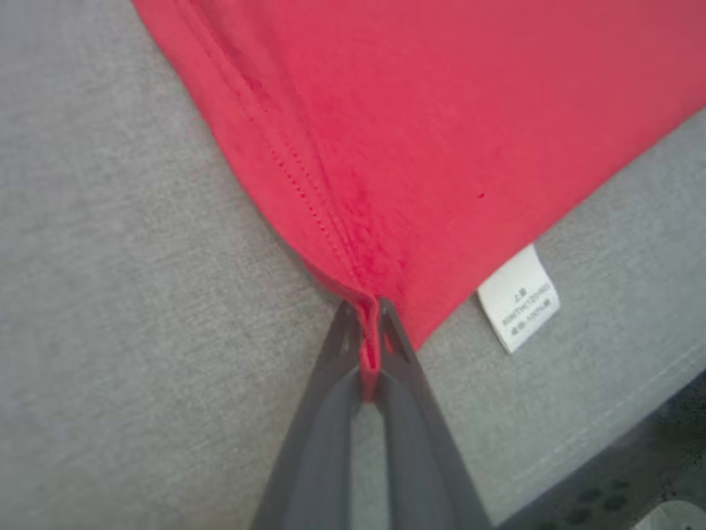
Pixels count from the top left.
The white label near (519,298) has a depth from the camera of 11.4 centimeters.
The spot at (95,416) has a depth from the camera of 9.1 centimeters.
The spot at (690,244) has a depth from the camera of 13.8 centimeters.
